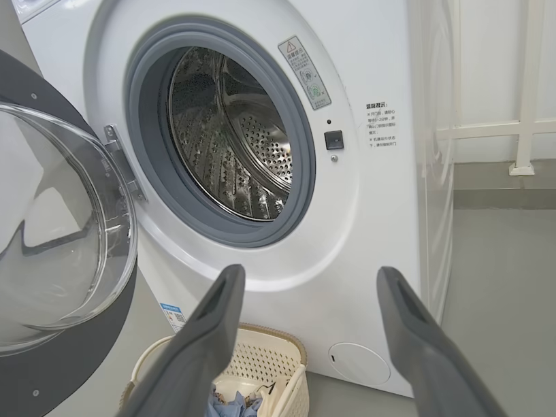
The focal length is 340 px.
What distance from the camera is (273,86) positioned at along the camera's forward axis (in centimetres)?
38.5

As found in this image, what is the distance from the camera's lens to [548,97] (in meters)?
0.891

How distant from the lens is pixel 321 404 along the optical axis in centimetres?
55.8

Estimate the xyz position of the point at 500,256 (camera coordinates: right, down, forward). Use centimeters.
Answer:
(54.2, 11.8, 78.6)

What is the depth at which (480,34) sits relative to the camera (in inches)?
35.34

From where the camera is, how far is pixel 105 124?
55.1 cm

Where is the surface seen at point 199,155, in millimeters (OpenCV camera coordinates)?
(-144, -96, 628)

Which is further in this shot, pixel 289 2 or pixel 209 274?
pixel 209 274

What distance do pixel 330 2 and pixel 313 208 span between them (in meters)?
0.233

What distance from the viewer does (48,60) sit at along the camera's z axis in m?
0.522

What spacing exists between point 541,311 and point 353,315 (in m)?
0.421

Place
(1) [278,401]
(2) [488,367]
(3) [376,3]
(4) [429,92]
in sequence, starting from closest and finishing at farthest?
1. (3) [376,3]
2. (4) [429,92]
3. (1) [278,401]
4. (2) [488,367]

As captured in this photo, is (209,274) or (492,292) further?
(492,292)

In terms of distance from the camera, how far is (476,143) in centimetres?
104.6

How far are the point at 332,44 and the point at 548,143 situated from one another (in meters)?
1.042

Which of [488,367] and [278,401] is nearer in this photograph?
[278,401]

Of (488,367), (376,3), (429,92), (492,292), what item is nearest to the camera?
(376,3)

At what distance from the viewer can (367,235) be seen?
1.318 ft

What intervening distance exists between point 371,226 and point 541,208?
0.851 metres

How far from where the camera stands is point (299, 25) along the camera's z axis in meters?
0.339

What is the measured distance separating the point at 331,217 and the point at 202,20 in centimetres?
27.6

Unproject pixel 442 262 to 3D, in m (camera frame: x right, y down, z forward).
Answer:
(0.281, 0.092, 0.560)

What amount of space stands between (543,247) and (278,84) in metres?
0.792
